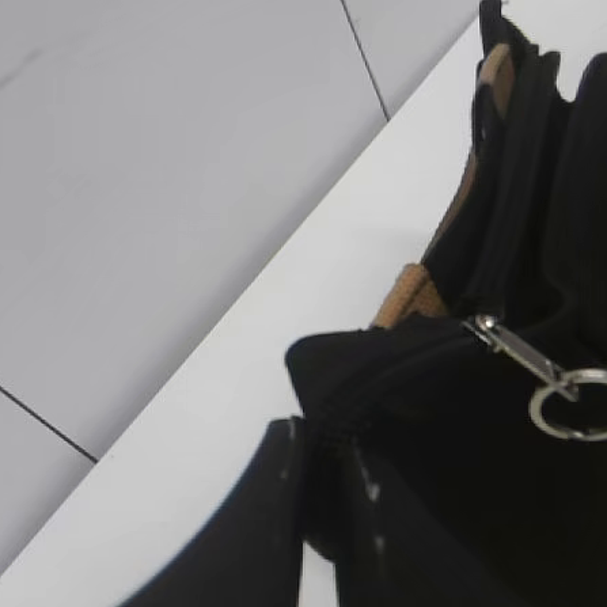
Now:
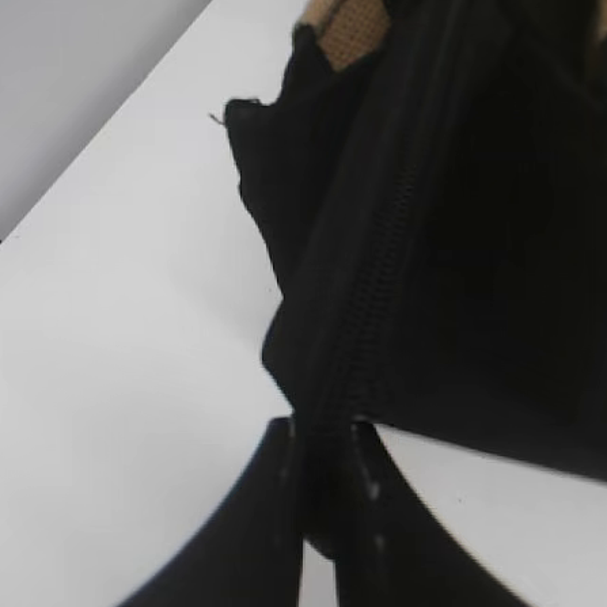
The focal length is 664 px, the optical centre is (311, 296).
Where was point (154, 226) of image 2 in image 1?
[208, 425]
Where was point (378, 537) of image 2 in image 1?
on the gripper
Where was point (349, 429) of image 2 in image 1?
on the gripper
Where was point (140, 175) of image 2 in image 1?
[196, 376]
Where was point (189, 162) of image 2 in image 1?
[243, 362]
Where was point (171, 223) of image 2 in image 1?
[226, 423]
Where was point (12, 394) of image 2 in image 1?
[62, 606]
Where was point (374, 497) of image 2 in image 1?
on the gripper
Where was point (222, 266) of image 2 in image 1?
hidden
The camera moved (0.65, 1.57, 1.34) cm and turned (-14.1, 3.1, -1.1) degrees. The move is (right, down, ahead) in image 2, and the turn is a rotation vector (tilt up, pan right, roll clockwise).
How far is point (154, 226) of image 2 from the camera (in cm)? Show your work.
Match in image 1: (208, 425)
Lens distortion: small
With the camera's turn undone = (208, 425) rotated by (14.1, -3.1, 1.1) degrees = (172, 258)
Shift in y = 258 − 226 = 32 px
Pixels from centre = 258 − 296 = -38 px
Depth = (focal length × move down − pixels from centre × move ahead) ÷ shift = (664 × 1.57 − (-38) × 1.34) ÷ 32 = (1042.48 − (-50.92)) ÷ 32 = 1093.4 ÷ 32 = 34.2 cm
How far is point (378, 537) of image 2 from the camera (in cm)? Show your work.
Match in image 1: it moves with the camera, so can't triangulate
Depth by eye ≈ 8.1 cm
